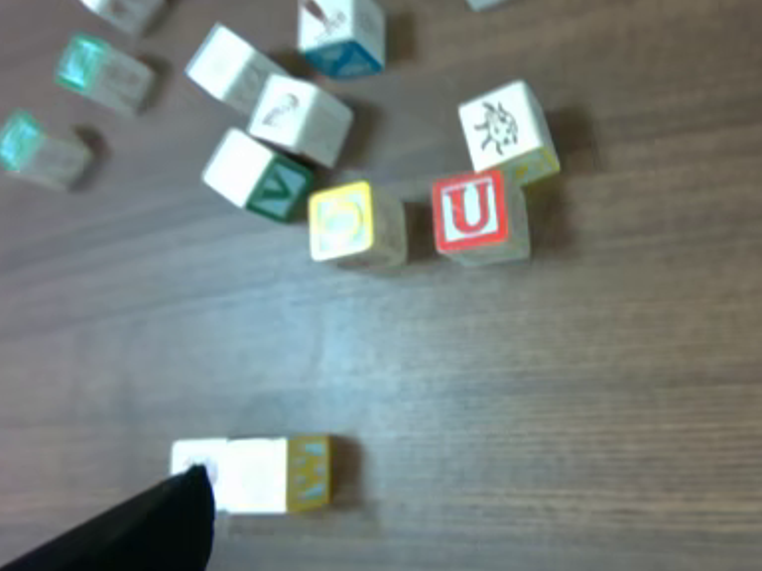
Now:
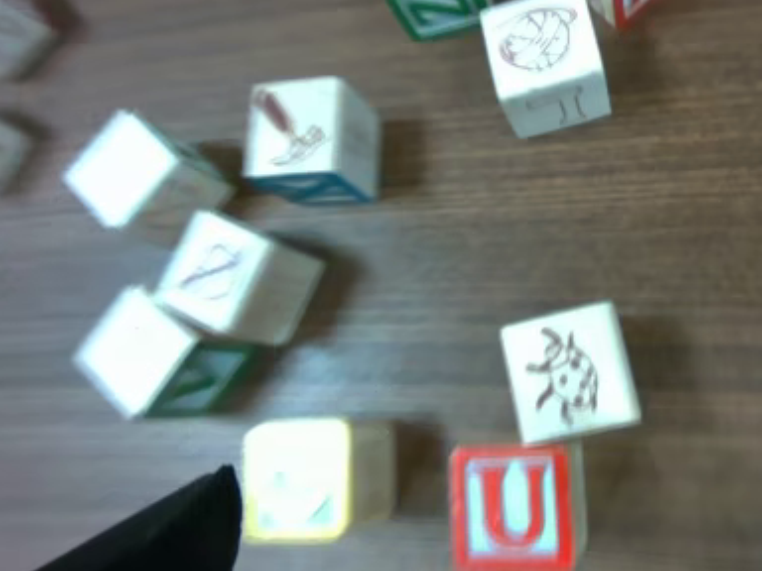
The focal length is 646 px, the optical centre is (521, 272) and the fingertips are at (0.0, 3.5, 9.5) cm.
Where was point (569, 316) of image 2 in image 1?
[498, 93]
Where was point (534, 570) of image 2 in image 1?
[484, 243]
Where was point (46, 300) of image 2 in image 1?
[175, 170]
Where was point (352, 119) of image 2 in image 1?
[364, 10]
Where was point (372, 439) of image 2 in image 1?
[388, 204]
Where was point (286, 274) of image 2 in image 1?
[330, 113]
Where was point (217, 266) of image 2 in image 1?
[285, 106]
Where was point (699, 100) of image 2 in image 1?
out of view
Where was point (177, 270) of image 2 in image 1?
[261, 113]
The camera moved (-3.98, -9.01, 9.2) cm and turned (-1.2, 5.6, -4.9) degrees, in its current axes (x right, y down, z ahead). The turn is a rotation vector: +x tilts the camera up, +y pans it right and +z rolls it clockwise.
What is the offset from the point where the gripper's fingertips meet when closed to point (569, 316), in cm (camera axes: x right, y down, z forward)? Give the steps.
Same point in image 1: (498, 93)
Lens distortion: small
Corrected for the turn = (498, 93) rotated by (1.2, -5.6, 4.9) degrees = (450, 73)
Disparity in y = 73 - 316 = -243 px
Pixels from centre = 73 - 272 = -199 px
Depth = (focal length * move down - pixels from centre * move ahead) / disparity = (646 * (-9.01) - (-199) * 9.2) / (-243) = (-5820.46 - (-1830.8)) / (-243) = -3989.66 / (-243) = 16.4 cm
Right of the camera = (x - centre x) * depth / focal length = (569 - 521) * 16.4 / 646 = 1.2 cm
Down from the camera = (y - centre y) * depth / focal length = (316 - 272) * 16.4 / 646 = 1.1 cm
Offset = (right, down, depth) - fingertips = (1.2, 1.1, 16.4) - (0.0, 3.5, 9.5) = (1.2, -2.4, 6.9) cm
Between the fingers? no
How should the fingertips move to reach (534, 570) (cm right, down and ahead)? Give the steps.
Same point in image 1: (484, 243)
Lens distortion: small
Corrected for the turn = (484, 243) rotated by (1.2, -5.6, 4.9) degrees = (423, 223)
Disparity in y = 223 - 570 = -347 px
Pixels from centre = 223 - 272 = -49 px
Depth = (focal length * move down - pixels from centre * move ahead) / disparity = (646 * (-9.01) - (-49) * 9.2) / (-347) = (-5820.46 - (-450.8)) / (-347) = -5369.66 / (-347) = 15.5 cm
Right of the camera = (x - centre x) * depth / focal length = (534 - 521) * 15.5 / 646 = 0.3 cm
Down from the camera = (y - centre y) * depth / focal length = (570 - 272) * 15.5 / 646 = 7.2 cm
Offset = (right, down, depth) - fingertips = (0.3, 7.2, 15.5) - (0.0, 3.5, 9.5) = (0.3, 3.7, 6.0) cm
Between the fingers? no
